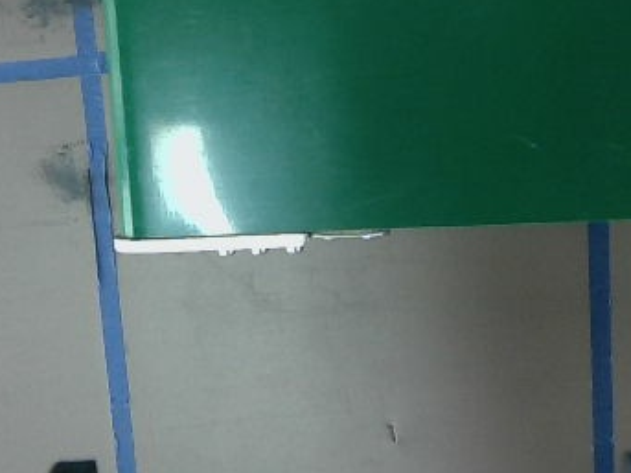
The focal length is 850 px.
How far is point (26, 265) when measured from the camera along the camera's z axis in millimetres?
432

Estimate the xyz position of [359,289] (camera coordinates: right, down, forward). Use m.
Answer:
(0.022, 0.026, 0.424)

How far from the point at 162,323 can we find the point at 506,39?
22.0 centimetres

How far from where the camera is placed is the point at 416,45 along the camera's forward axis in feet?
1.093

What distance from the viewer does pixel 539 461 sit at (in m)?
0.436

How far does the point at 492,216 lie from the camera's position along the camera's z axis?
343 millimetres

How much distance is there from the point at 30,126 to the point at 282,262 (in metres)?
0.143

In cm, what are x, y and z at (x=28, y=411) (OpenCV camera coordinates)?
(-14.9, 9.1, 44.8)

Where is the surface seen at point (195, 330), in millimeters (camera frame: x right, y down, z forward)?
(-60, 47, 433)

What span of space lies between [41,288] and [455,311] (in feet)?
0.684

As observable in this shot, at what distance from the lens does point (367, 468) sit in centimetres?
44.3

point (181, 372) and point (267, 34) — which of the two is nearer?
point (267, 34)

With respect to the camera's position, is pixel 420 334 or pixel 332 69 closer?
pixel 332 69

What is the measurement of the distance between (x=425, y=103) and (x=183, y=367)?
7.54 inches

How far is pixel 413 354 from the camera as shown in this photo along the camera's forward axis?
0.429m

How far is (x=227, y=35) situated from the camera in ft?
1.102

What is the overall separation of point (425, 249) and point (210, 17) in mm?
158

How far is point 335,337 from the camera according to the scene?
0.430 metres

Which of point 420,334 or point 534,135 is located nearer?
point 534,135

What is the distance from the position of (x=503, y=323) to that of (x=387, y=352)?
0.058m

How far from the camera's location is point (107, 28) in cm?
33.9
